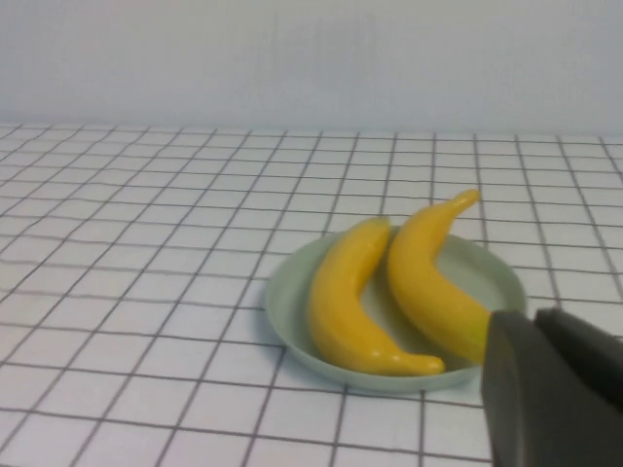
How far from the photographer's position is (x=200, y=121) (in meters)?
0.817

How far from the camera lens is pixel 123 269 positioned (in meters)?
0.534

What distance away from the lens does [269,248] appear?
0.553 metres

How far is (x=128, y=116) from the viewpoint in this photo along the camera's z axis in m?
0.825

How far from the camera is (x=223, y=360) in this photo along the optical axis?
415 millimetres

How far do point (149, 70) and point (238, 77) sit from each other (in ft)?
0.392

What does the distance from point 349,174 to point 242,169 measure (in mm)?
135

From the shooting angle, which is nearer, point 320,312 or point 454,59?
point 320,312

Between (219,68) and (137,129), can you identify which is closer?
(219,68)

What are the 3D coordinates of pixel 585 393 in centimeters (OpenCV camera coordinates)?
(3.9, 2.1, 8.5)

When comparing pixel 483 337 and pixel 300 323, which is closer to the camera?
pixel 483 337

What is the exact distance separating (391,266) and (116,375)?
213mm

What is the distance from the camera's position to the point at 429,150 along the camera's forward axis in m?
0.759

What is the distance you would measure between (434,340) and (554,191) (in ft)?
1.060

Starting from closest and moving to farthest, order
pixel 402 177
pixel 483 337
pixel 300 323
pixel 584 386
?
pixel 584 386 < pixel 483 337 < pixel 300 323 < pixel 402 177

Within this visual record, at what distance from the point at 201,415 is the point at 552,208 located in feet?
1.365

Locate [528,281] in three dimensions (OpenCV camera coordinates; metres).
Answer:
(0.180, 0.029, 0.488)

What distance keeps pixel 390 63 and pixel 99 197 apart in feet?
1.273

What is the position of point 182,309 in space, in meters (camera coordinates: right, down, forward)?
(-0.102, 0.051, 0.473)

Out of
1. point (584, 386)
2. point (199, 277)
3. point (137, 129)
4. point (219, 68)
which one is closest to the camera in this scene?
point (584, 386)

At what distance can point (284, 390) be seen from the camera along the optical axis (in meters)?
0.385

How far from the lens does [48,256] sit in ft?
1.856

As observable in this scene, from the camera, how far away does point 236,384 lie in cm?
39.3
